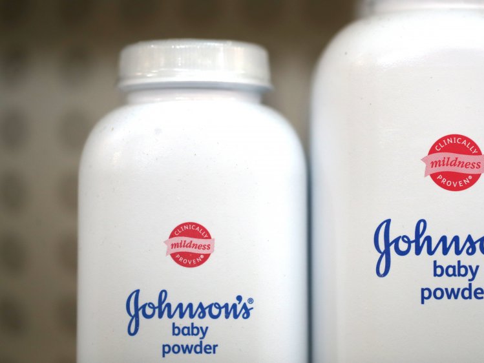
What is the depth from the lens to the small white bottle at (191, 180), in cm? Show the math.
Edge pixels: (191, 39), (191, 362)
Physical span across the view ≈ 9.4 cm
Span in pixels = 362 − 39 = 323 px
Focal length ≈ 1610 px
Distance = focal length × physical span ÷ span in pixels = 1610 × 9.4 ÷ 323 = 46.9 cm
